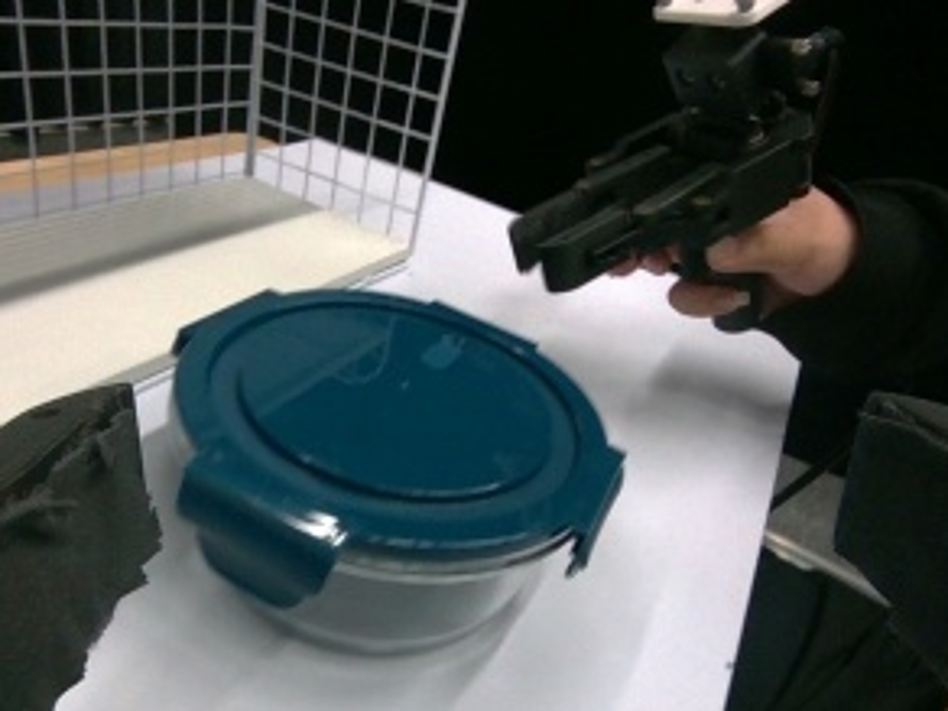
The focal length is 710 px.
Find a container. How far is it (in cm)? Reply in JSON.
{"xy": [384, 456], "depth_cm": 20.9}
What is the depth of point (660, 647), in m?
0.259
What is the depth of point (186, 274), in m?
0.395
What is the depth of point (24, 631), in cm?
6.6
